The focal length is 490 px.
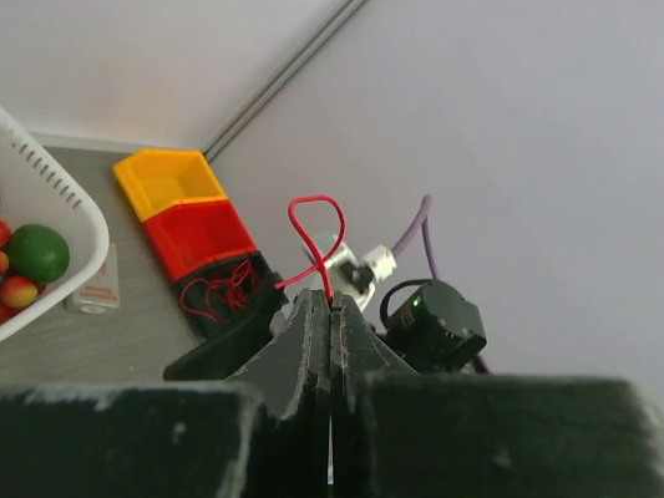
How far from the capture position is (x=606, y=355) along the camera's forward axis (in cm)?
77.8

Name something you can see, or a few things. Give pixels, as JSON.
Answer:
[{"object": "red cable", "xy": [317, 232]}]

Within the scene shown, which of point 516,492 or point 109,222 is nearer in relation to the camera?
point 516,492

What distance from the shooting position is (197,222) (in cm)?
96.6

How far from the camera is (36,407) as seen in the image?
33mm

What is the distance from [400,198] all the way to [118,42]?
54.8cm

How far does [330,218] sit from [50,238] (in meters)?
0.53

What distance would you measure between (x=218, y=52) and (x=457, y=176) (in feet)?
1.62

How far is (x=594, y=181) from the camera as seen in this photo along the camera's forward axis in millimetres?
759

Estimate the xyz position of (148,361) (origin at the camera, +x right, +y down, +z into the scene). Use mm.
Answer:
(-277, 170, 744)

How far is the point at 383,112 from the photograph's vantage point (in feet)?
3.08

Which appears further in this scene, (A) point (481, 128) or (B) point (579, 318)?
(A) point (481, 128)

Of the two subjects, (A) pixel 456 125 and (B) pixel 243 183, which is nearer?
(A) pixel 456 125

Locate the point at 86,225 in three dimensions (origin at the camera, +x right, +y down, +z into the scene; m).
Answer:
(-0.317, -0.030, 0.632)

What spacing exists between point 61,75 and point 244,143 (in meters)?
0.43

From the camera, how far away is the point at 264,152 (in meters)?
1.10

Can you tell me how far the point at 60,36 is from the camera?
69.6cm

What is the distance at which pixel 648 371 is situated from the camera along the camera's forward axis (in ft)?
2.46
